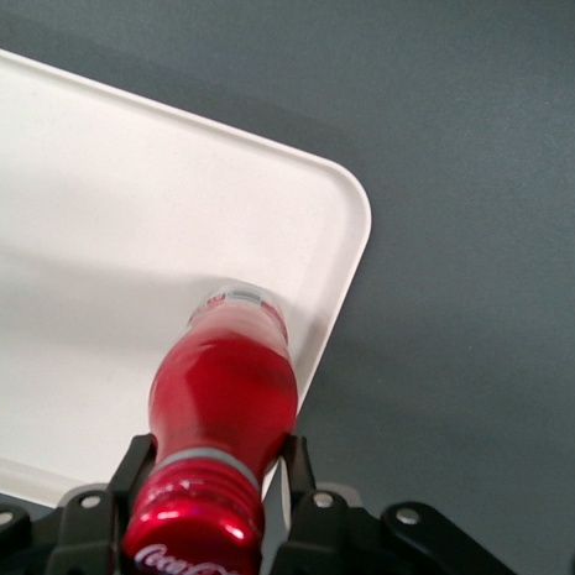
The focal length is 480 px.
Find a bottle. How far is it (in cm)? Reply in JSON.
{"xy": [225, 390], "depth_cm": 13.5}
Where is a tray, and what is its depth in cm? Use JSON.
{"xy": [43, 217], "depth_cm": 27.5}
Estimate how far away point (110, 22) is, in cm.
24.8
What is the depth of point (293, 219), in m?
0.274
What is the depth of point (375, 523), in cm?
10.4
